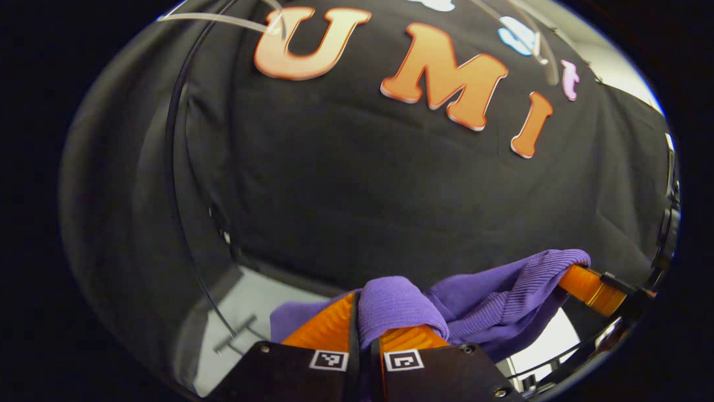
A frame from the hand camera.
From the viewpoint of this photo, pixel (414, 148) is 54.8 centimeters away.
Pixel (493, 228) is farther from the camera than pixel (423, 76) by 23.2 centimeters.
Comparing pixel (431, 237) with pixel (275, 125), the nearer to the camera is pixel (275, 125).
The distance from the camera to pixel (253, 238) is 85.1 centimeters.
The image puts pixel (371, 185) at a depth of 62.6 centimeters.
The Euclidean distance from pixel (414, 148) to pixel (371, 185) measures 18.0 centimeters.
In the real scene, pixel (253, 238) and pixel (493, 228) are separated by 100.0 centimeters, point to point.
